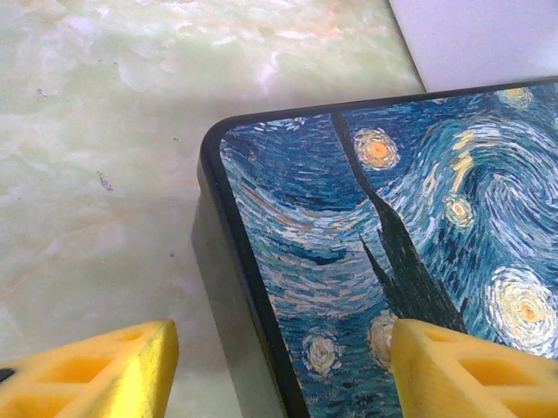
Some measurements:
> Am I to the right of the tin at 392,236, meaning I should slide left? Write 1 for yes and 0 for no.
0
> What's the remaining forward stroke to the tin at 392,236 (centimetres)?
2.2 cm
